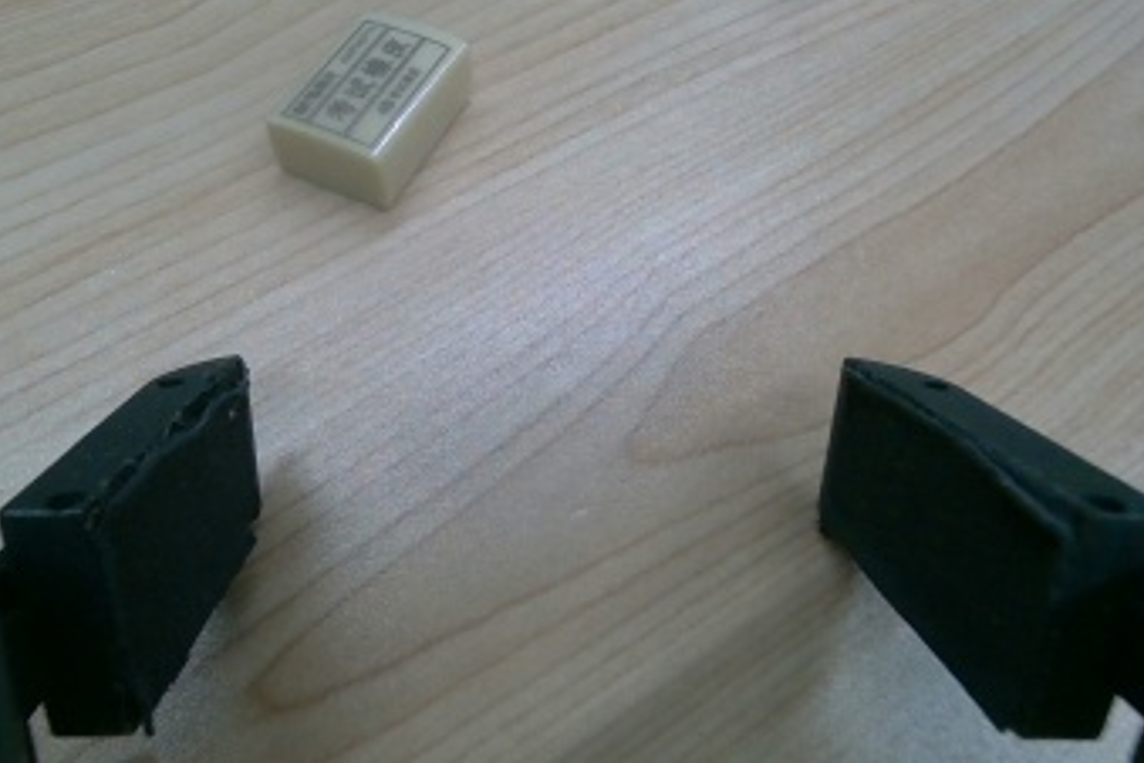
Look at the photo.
Teleop here, how wide is the small cream eraser at x=362, y=123 so I can set the jaws in mm?

23

The small cream eraser at x=362, y=123 length in mm?

34

